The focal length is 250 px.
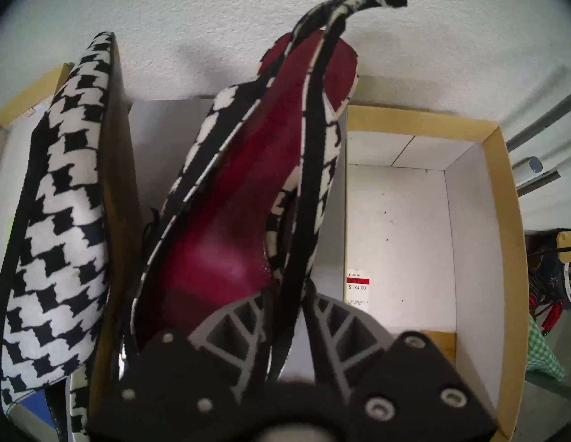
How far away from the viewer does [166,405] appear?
50 millimetres

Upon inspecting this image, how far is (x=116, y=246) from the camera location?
0.328 ft

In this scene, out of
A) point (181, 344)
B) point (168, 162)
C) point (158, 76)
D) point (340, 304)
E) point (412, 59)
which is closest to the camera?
point (181, 344)

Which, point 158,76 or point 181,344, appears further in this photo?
point 158,76

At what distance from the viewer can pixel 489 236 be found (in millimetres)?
194

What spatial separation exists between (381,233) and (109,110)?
0.25 m

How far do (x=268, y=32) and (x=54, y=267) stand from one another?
0.22m

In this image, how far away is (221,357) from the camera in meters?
0.07

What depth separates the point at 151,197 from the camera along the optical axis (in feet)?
0.54

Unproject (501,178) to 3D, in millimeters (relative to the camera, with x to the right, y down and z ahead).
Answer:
(186, -38, 182)

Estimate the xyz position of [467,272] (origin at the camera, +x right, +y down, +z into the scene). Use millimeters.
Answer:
(183, 51, 221)

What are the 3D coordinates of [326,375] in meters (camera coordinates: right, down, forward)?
(0.012, 0.045, 0.066)

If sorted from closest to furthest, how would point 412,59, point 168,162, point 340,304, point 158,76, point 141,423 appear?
point 141,423
point 340,304
point 168,162
point 412,59
point 158,76

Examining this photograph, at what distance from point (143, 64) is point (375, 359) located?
0.30 metres

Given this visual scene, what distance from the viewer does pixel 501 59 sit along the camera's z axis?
0.17 metres

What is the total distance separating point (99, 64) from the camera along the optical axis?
0.309 feet

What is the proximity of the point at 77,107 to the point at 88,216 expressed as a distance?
1.75 inches

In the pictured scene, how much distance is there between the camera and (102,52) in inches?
3.92

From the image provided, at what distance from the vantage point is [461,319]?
0.22 m

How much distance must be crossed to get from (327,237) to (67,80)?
15.7cm

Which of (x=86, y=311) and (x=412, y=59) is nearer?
(x=86, y=311)

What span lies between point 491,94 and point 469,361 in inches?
10.88

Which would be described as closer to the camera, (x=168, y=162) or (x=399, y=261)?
(x=168, y=162)
